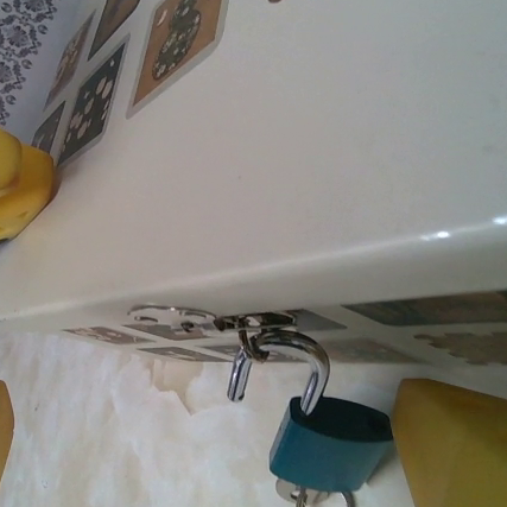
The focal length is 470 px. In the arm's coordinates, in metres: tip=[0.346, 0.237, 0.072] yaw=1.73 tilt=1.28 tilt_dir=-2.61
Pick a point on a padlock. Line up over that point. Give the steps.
Padlock: pixel (331, 442)
Spot straight below the gripper: (300, 426)
Error right in the picture ≈ 0.003 m
Error up in the picture ≈ -0.004 m
Picture right, in the arm's axes = (cos(yaw), sin(yaw)) = (cos(1.73), sin(1.73)) = (-0.159, 0.987)
Picture up, in the arm's axes = (-sin(yaw), cos(yaw)) = (-0.987, -0.159)
Move = error right × picture right + error up × picture up = 0.003 × (-0.159, 0.987) + (-0.004) × (-0.987, -0.159) = (0.003, 0.004) m
Target = tip + move = (0.346, 0.237) + (0.003, 0.004) = (0.349, 0.241) m
Length of the move = √(0.003² + 0.004²) = 0.005 m
Lined up before moving (within 0.02 m)? 0.005 < 0.02, so yes
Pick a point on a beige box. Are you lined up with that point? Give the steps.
Beige box: pixel (319, 139)
Spot straight below the gripper: (300, 426)
Error right in the picture ≈ 0.052 m
Error up in the picture ≈ 0.015 m
Picture right, in the arm's axes = (cos(yaw), sin(yaw)) = (cos(1.73), sin(1.73)) = (-0.159, 0.987)
Picture up, in the arm's axes = (-sin(yaw), cos(yaw)) = (-0.987, -0.159)
Move = error right × picture right + error up × picture up = 0.052 × (-0.159, 0.987) + 0.015 × (-0.987, -0.159) = (-0.023, 0.049) m
Target = tip + move = (0.346, 0.237) + (-0.023, 0.049) = (0.323, 0.286) m
Length of the move = √((-0.023)² + 0.049²) = 0.054 m
Lined up (within 0.02 m)? 0.054 ≥ 0.02, so no
